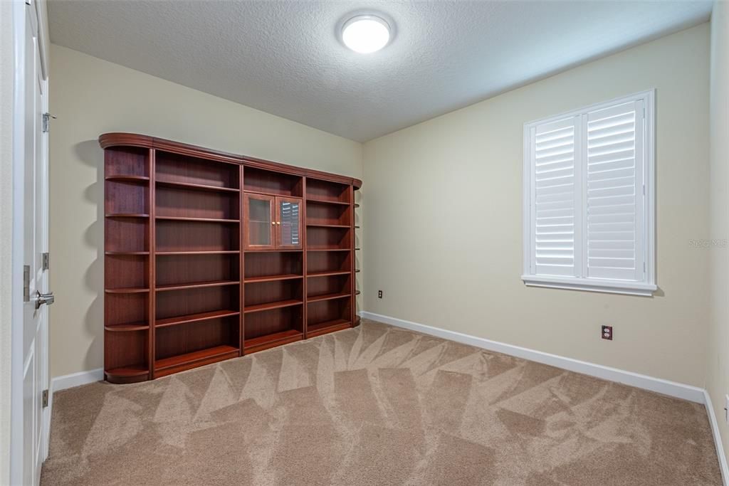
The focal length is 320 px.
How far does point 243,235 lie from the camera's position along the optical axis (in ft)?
10.8

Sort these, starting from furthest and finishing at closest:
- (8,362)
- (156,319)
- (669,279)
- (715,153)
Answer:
(156,319) → (669,279) → (715,153) → (8,362)

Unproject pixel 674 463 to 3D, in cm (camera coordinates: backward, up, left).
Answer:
(-169, -116, -162)

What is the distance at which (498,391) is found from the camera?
251 cm

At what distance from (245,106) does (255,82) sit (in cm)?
60

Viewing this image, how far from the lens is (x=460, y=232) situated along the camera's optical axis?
3750 mm

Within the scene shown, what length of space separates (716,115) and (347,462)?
119 inches

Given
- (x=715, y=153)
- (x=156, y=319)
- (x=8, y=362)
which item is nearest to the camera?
(x=8, y=362)

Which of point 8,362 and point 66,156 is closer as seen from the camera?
point 8,362

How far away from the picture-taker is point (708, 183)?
2275mm

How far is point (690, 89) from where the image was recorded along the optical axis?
2.35 metres

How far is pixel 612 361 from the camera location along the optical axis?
2.68 m

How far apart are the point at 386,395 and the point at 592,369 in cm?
182

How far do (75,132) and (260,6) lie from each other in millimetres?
1855

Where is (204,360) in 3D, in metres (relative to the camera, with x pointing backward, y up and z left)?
(-3.02, -1.10, 1.50)

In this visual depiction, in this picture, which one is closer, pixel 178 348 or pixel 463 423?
pixel 463 423

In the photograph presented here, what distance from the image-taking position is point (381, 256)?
4.69m

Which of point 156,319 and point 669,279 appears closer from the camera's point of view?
point 669,279

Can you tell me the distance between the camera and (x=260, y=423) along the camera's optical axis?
2.08 metres

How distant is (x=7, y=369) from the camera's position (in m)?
0.84

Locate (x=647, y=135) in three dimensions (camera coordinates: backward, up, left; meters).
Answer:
(-2.51, 0.83, -2.20)

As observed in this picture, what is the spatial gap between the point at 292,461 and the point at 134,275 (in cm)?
220

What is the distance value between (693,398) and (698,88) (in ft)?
7.32
